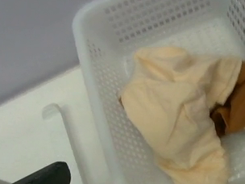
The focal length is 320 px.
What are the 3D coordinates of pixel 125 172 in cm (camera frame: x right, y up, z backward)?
(0.3, -9.5, -36.9)

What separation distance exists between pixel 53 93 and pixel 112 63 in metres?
0.122

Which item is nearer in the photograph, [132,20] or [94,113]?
[94,113]

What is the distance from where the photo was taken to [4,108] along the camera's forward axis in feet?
1.954

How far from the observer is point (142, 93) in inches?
16.51

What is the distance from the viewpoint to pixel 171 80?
16.06 inches

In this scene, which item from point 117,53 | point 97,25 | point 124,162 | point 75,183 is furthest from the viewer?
point 117,53

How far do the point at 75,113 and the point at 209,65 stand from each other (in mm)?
246

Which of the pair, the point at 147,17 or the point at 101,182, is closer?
the point at 101,182

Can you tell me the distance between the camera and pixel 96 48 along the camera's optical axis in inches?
19.87

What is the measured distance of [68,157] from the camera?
0.489 meters

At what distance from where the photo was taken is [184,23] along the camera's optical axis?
1.802 ft

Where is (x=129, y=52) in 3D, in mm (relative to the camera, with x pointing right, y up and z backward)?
(13, 66, -563)

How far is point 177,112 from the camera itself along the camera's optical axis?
0.380 metres

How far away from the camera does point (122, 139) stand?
16.56 inches

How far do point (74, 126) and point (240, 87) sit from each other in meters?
0.270

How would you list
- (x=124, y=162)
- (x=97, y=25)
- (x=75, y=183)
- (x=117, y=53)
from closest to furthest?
(x=124, y=162) → (x=75, y=183) → (x=97, y=25) → (x=117, y=53)

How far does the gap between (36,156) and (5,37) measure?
18.6 cm

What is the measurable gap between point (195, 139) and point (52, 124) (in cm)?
24.2

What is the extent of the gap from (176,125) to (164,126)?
16 millimetres

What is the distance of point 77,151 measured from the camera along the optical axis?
504mm

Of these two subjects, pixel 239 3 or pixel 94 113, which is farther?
pixel 239 3

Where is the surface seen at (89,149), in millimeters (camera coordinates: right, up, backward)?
(-51, -90, -501)
